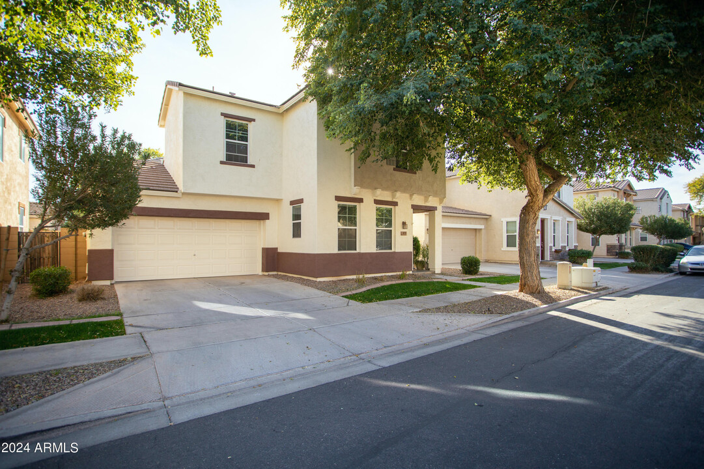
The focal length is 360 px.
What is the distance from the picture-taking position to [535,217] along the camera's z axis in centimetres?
1145

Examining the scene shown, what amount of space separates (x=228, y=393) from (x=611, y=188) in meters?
40.7

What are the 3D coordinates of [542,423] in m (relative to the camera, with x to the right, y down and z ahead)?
(1.98, 1.97, 3.72)

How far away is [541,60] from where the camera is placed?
23.3 ft

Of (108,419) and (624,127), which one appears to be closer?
(108,419)

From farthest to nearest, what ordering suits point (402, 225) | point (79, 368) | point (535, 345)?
point (402, 225) > point (535, 345) > point (79, 368)

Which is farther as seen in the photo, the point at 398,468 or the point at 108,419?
the point at 108,419

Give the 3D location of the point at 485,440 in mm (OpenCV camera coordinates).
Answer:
(1271, 1963, 3404)

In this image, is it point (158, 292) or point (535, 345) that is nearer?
point (535, 345)

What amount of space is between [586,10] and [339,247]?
998 cm

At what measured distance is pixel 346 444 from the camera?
3.36 metres

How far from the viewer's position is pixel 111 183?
295 inches

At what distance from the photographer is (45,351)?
220 inches

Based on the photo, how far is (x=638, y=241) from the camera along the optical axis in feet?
132

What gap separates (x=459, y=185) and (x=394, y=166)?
1486cm

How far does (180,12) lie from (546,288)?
45.5 feet

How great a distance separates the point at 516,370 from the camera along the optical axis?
17.0 ft

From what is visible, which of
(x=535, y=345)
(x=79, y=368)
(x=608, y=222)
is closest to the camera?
(x=79, y=368)

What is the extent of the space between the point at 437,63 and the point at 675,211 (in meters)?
61.1

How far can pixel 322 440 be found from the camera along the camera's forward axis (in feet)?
11.3

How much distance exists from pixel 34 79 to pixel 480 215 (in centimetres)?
2404

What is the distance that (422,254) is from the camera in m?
18.1

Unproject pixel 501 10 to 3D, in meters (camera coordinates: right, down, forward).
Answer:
(3.33, -5.02, 7.99)
